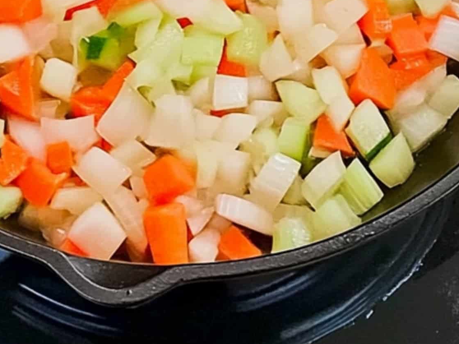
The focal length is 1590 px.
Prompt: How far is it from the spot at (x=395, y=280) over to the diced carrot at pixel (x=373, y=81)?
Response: Around 67 millimetres.

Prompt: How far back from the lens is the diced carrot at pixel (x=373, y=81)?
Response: Around 518 millimetres.

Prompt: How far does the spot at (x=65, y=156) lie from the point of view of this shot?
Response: Around 499 millimetres.

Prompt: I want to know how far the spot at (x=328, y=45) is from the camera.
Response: Around 522 millimetres.

